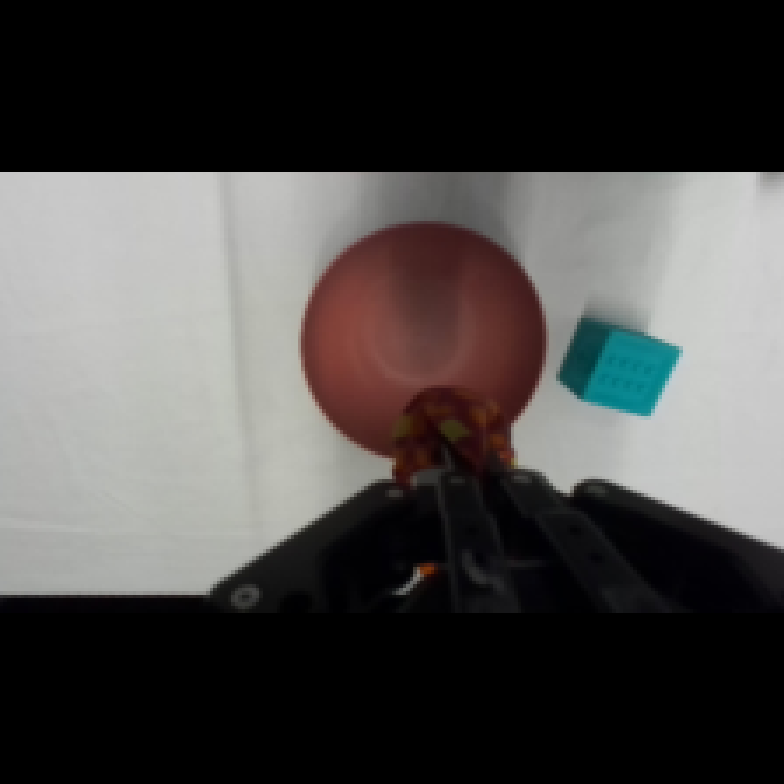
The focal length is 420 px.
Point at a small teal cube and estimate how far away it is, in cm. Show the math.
Location: (621, 365)
Endpoints: (605, 404), (630, 331)
Size in the image = sqrt((630 - 605)^2 + (404 - 331)^2) = 77 px
Physical size: about 5.5 cm
Distance from the camera = focal length * physical size / size in the image = 420 * 5.5 / 77 = 30.0 cm
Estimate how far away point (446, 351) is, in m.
0.36
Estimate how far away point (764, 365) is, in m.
0.35
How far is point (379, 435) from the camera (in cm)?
33.9
